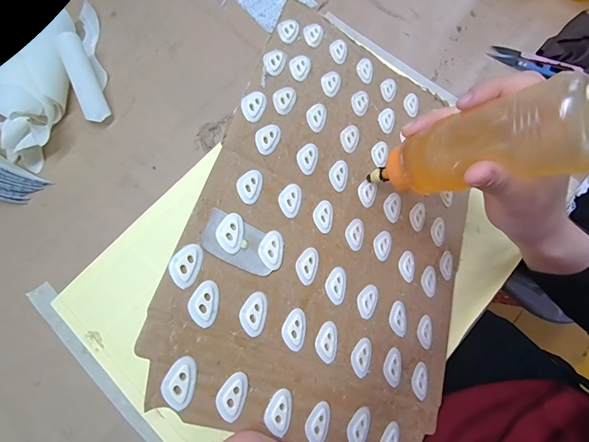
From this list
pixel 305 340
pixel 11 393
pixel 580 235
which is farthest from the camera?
pixel 11 393

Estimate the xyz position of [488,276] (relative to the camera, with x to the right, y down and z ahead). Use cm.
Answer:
(18.7, 5.3, 31.6)

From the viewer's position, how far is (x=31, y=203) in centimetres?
34.9

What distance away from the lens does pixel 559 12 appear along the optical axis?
1.274ft

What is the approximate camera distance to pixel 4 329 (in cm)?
31.5

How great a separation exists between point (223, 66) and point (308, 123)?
18.5 cm

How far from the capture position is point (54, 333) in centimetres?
31.5

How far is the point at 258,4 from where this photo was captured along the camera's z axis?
0.408 metres

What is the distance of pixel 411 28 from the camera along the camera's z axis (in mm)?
390

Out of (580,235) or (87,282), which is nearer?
(580,235)

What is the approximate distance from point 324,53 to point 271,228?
166 mm

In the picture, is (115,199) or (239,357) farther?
(115,199)

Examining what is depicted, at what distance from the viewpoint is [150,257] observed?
0.337m

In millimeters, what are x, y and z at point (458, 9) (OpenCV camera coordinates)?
(197, -254, 394)

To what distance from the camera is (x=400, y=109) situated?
0.310 m

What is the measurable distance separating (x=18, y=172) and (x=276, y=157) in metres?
0.293

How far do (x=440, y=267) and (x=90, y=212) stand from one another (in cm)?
35.6

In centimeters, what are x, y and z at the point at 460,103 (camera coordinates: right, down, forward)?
(10.1, -7.1, 19.9)

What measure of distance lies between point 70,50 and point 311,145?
30.5 centimetres

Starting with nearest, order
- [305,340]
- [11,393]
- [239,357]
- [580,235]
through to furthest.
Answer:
[239,357] → [305,340] → [580,235] → [11,393]

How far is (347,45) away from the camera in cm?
29.4

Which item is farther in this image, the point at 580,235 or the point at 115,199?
the point at 115,199

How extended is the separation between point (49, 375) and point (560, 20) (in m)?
0.663
